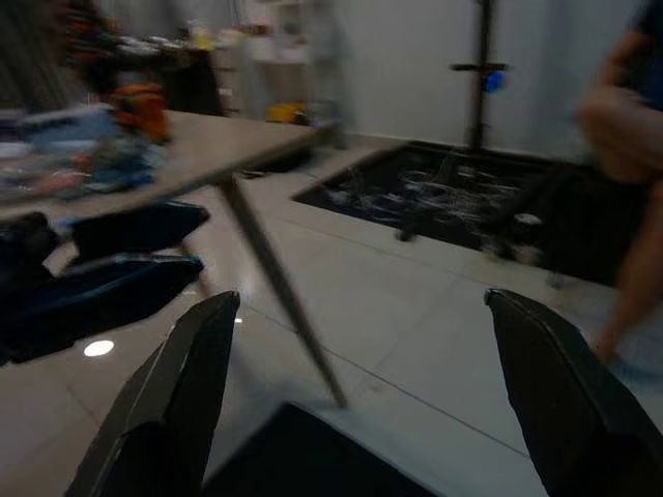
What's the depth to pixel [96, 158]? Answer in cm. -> 66.6 centimeters
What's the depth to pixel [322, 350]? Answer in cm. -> 96.4 centimeters
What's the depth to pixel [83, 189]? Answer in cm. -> 61.8 centimeters
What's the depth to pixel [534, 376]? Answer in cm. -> 8.6 centimeters
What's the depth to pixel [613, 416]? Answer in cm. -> 6.5 centimeters
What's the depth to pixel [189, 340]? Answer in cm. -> 8.2 centimeters
